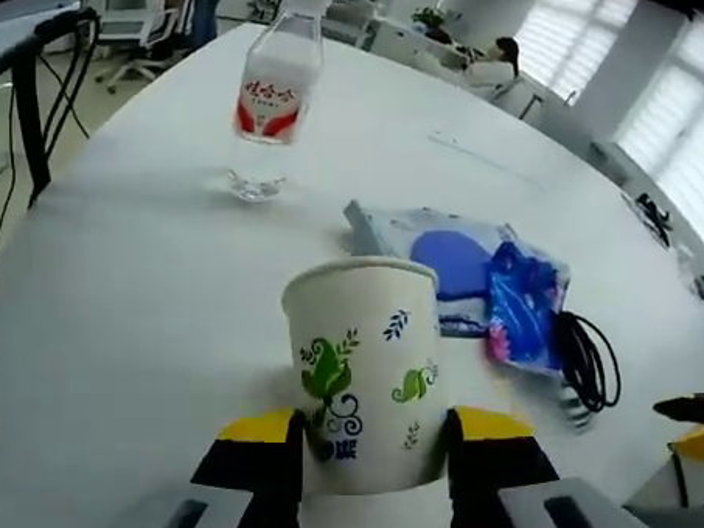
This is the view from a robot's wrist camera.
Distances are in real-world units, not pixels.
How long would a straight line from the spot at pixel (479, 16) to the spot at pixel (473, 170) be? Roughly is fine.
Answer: 585 cm.
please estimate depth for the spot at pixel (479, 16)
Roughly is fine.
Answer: 416 cm.
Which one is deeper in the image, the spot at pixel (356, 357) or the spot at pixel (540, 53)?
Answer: The spot at pixel (540, 53).
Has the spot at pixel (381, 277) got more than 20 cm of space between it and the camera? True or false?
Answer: False.
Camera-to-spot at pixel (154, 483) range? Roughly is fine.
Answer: 12 cm.
